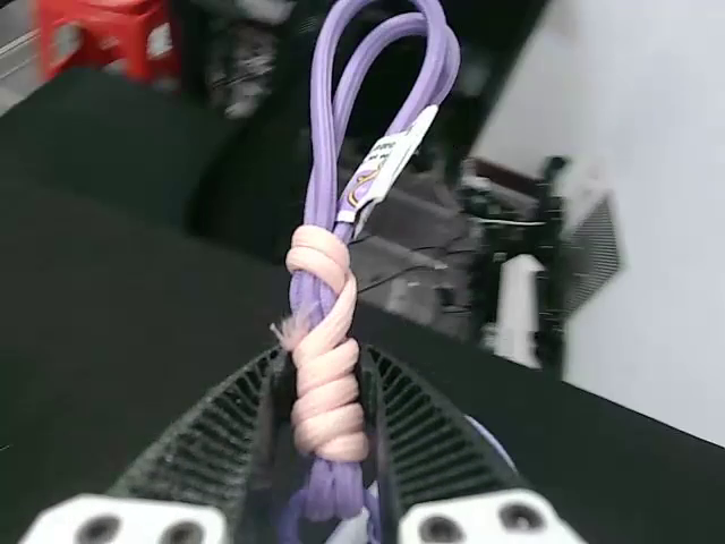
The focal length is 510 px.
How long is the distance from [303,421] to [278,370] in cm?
1.5

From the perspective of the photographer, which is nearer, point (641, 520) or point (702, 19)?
point (641, 520)

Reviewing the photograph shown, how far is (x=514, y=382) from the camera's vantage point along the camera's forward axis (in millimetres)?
410

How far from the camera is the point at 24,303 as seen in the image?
0.363 metres

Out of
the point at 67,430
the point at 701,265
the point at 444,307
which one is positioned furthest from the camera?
the point at 444,307

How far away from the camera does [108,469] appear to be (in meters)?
0.311

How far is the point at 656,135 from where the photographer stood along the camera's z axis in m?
1.152

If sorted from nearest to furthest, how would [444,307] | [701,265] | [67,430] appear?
1. [67,430]
2. [701,265]
3. [444,307]

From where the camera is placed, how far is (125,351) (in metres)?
0.356

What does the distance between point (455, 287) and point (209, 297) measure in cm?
113.4

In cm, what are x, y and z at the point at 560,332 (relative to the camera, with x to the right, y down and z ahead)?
(47.6, 15.7, 120.5)

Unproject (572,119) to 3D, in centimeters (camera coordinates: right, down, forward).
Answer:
(69.5, -47.0, 165.9)

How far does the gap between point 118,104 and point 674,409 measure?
1.124 meters

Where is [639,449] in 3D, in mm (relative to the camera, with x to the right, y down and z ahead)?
(220, 143, 400)

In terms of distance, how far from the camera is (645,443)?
40.5cm

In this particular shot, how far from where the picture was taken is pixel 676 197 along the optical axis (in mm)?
1005

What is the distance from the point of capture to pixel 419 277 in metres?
1.457

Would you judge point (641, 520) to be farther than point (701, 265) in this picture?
No

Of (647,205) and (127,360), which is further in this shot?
(647,205)

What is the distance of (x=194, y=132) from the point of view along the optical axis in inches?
39.78

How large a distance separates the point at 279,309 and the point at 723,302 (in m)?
0.740

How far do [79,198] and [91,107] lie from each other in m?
0.677

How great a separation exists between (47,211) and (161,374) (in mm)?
175
